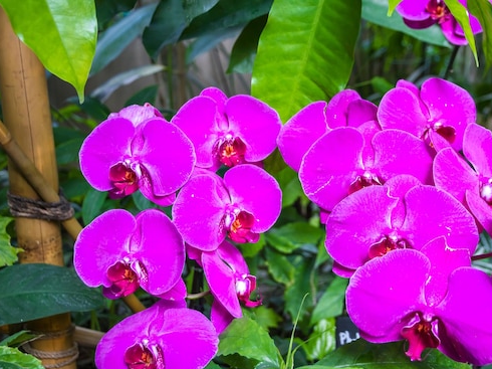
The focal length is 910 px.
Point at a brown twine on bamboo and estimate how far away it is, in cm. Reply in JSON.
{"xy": [40, 208], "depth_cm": 73.5}
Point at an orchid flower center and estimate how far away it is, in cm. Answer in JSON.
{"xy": [421, 335], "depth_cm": 59.4}
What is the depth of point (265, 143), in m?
0.672
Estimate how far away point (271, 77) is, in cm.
70.6
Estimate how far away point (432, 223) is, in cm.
59.8
